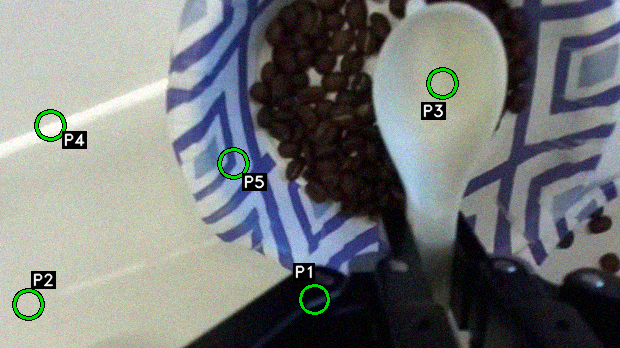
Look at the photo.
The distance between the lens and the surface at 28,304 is 0.254 metres.
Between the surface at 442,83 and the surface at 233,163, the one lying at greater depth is the surface at 233,163.
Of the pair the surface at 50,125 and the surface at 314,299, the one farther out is the surface at 50,125.
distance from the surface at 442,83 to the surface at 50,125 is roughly 0.159 metres
